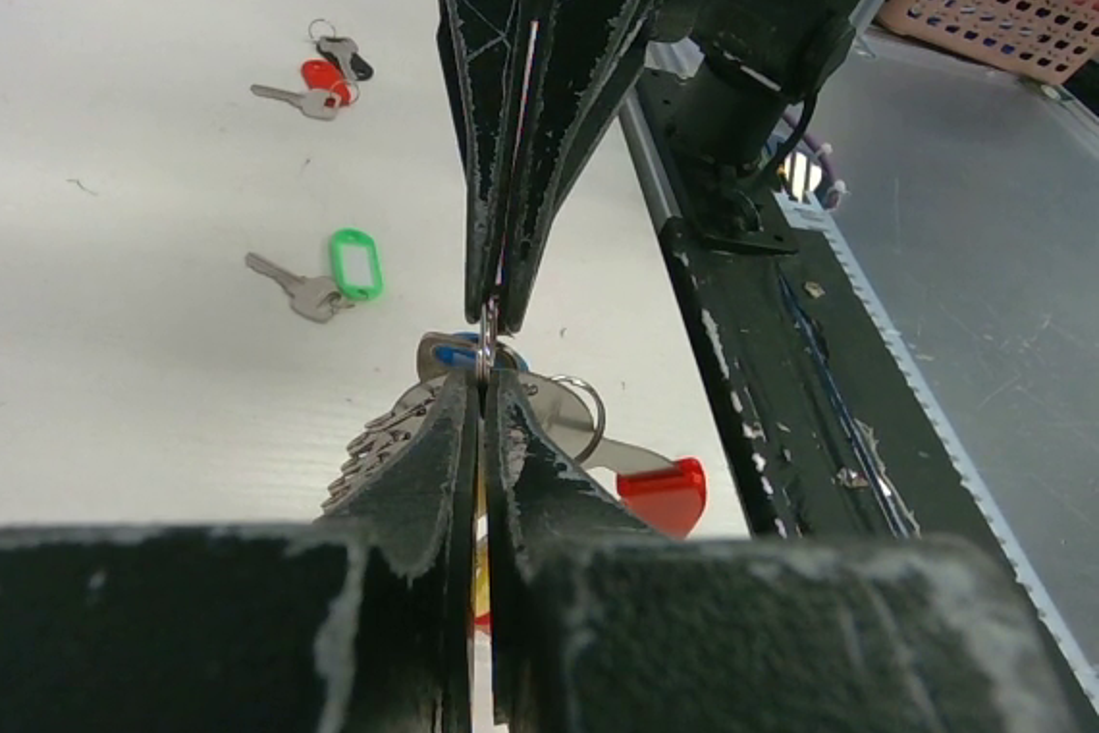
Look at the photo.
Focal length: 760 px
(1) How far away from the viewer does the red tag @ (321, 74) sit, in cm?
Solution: roughly 46.8 cm
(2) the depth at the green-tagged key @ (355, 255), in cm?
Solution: roughly 36.7 cm
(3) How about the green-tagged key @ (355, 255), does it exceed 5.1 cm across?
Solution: no
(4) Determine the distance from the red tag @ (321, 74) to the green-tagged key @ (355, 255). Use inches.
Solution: roughly 6.3 in
